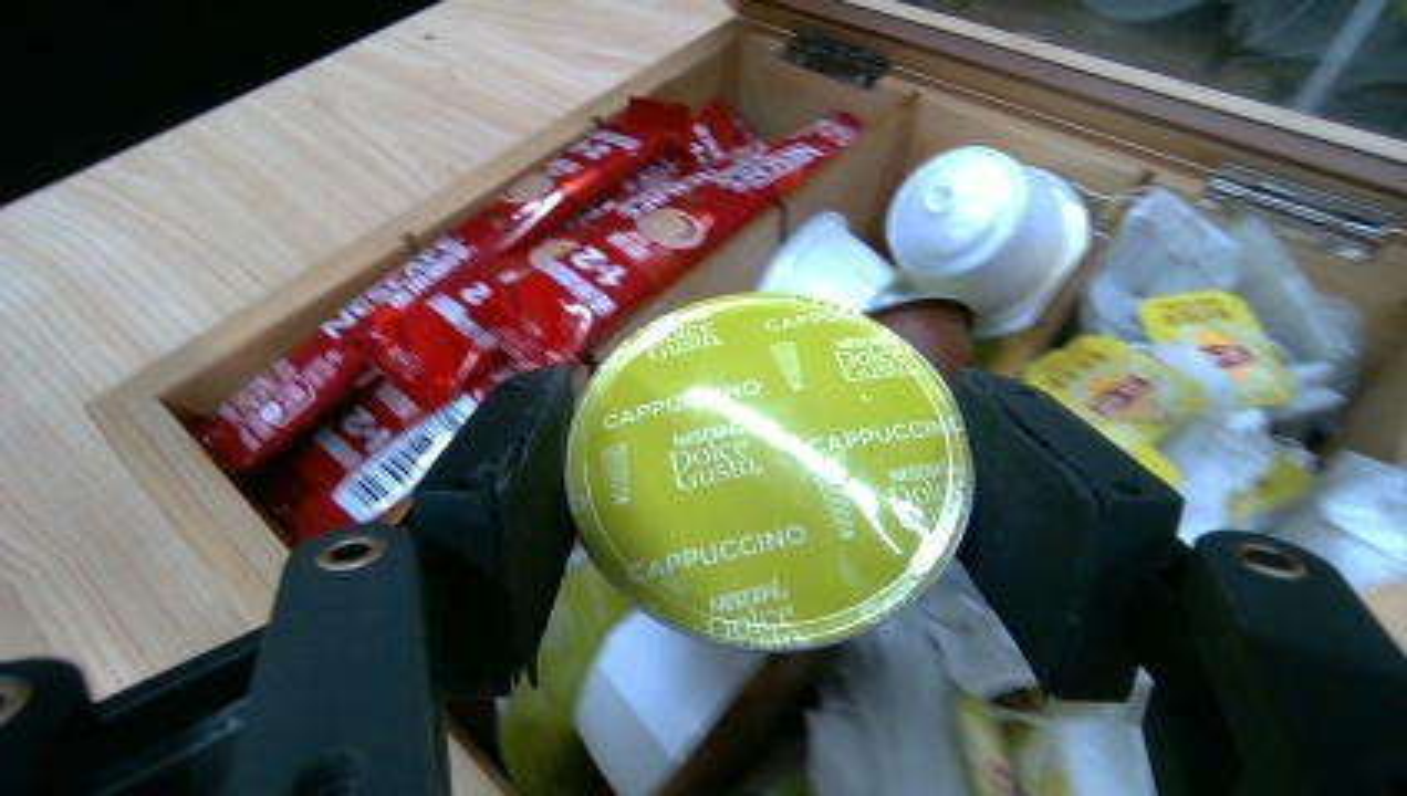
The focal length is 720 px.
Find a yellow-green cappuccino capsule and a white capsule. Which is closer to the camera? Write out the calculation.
Yellow-green cappuccino capsule: at (768, 462), depth ~ 8.2 cm
White capsule: at (980, 213), depth ~ 18.1 cm
Depths: 8.2 < 18.1
Answer: yellow-green cappuccino capsule
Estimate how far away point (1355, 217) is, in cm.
16.8
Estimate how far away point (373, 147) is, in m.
0.34
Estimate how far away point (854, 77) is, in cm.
22.7
